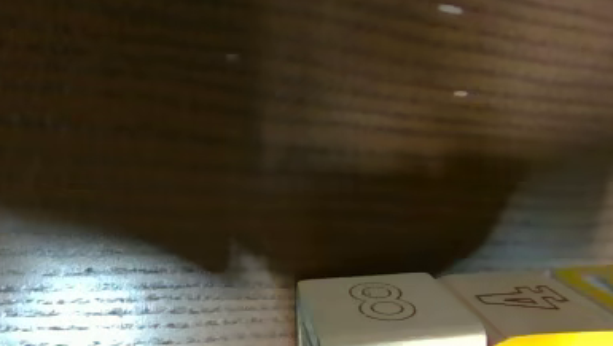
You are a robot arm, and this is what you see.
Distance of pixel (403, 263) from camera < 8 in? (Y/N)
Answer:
Y.
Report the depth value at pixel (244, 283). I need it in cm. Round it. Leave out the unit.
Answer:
11
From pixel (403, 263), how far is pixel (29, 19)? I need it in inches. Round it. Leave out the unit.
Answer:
4
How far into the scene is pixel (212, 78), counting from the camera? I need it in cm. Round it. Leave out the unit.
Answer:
9
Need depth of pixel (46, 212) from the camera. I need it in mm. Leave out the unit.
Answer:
89
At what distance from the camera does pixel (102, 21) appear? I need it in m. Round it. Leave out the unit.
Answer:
0.08
